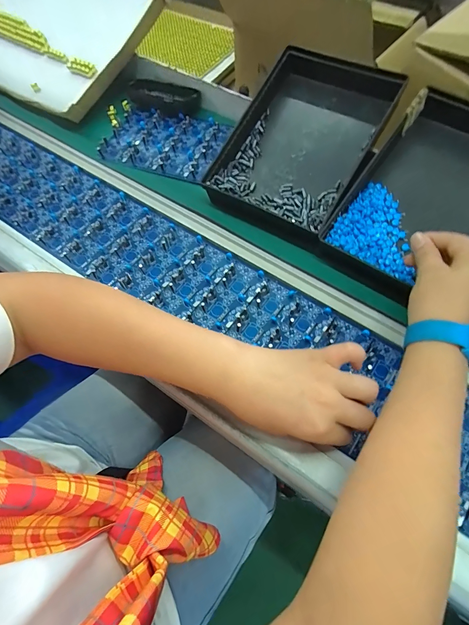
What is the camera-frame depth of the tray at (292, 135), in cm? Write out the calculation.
Edge pixels: (355, 64), (252, 223)
True span parallel to the image plane ≈ 24.7 cm
Apparent span = √((355 − 252)² + (223 − 64)²) = 189 px
Focal length ≈ 310 px
Distance = focal length × true span ÷ apparent span = 310 × 24.7 ÷ 189 = 40.5 cm
